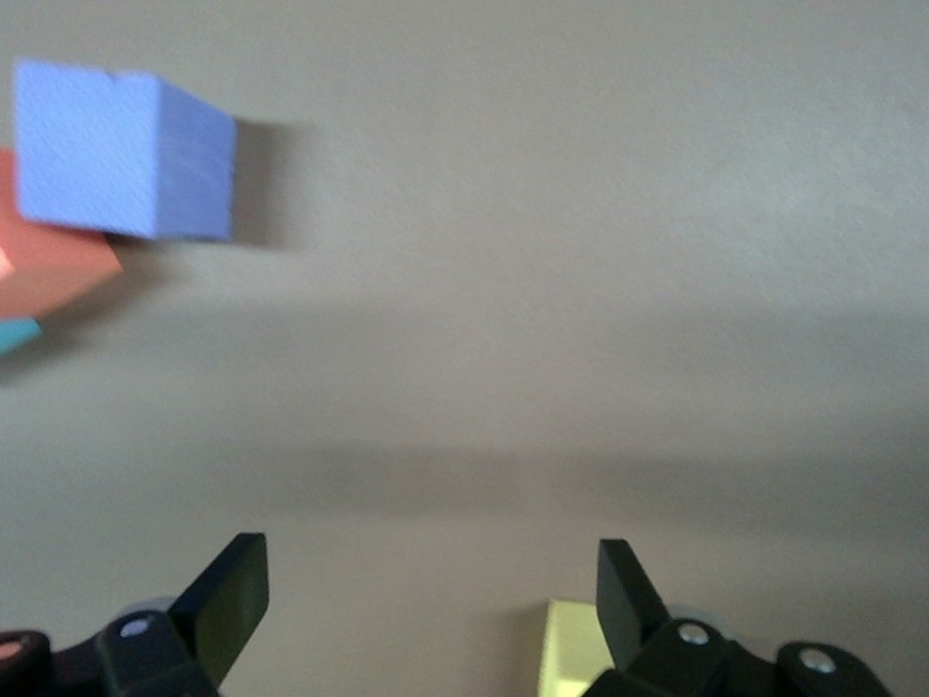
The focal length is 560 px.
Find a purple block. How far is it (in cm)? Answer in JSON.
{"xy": [124, 153], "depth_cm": 21.5}
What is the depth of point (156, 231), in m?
0.222
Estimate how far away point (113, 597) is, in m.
0.319
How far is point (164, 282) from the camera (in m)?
0.285
